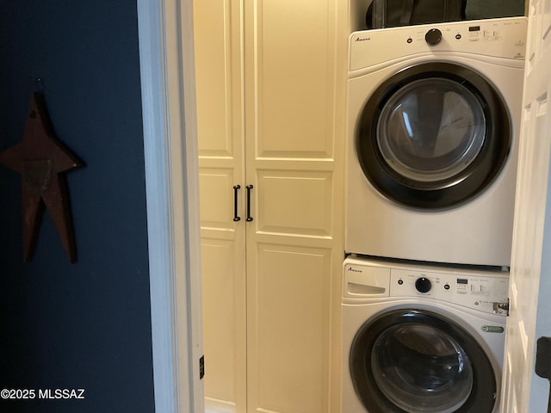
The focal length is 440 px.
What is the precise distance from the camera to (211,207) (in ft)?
7.46

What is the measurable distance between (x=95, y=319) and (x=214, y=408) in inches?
62.5

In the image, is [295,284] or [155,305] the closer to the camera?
[155,305]

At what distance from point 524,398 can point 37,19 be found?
1312 mm

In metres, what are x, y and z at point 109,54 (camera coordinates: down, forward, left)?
(-0.33, 0.97, 0.36)

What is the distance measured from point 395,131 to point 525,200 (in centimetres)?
71

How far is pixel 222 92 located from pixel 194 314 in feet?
4.62

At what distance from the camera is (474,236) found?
5.38ft

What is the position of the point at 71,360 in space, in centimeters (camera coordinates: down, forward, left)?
(39, 112, 51)

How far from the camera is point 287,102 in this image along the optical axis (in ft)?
6.82

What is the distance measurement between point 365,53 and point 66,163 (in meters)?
1.18

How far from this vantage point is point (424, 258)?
1.72 meters

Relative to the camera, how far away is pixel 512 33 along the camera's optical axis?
1.52m

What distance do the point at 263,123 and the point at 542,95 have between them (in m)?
1.38

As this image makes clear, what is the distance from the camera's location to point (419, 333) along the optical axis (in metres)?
1.74

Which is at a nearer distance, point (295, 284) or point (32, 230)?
point (32, 230)

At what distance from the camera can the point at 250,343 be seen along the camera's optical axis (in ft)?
7.55

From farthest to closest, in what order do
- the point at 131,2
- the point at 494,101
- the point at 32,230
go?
the point at 494,101, the point at 32,230, the point at 131,2

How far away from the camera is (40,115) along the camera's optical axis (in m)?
1.04

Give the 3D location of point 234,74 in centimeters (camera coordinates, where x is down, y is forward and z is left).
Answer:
(-64, 214, 20)

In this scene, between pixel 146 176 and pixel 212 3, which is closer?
pixel 146 176

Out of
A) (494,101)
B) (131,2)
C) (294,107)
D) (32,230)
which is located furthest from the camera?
(294,107)

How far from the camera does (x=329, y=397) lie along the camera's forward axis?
2180mm
